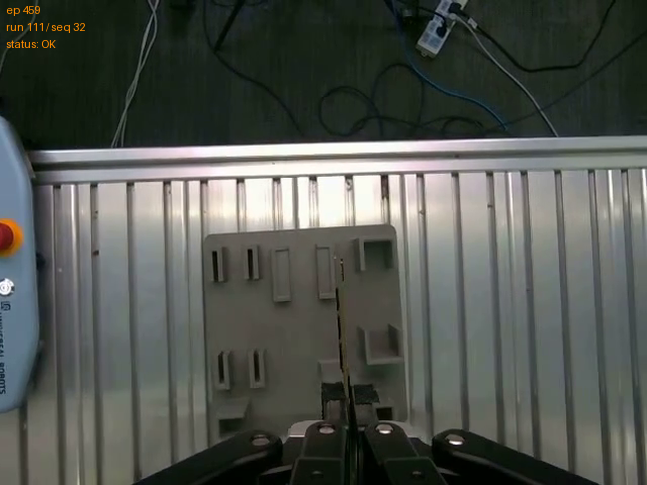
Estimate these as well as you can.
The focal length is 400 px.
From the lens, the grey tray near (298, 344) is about forty-three centimetres away.
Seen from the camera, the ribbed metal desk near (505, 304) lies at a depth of forty-four centimetres.
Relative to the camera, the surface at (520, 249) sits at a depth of forty-five centimetres.
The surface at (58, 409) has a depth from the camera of forty-two centimetres.
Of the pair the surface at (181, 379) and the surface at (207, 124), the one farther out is the surface at (207, 124).
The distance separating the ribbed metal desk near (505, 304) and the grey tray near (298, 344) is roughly twenty-three centimetres.
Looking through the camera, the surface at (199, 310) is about forty-three centimetres away.
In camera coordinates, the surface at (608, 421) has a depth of forty-four centimetres.
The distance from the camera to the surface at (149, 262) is forty-three centimetres.
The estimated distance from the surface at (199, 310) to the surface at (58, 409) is eighteen centimetres.
